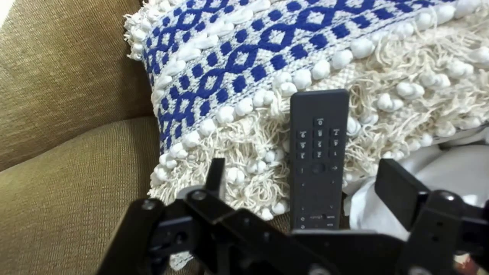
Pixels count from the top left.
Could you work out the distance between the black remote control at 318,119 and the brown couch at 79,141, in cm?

52.6

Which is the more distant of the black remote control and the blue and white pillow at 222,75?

blue and white pillow

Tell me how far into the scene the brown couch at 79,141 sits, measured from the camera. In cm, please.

56.6

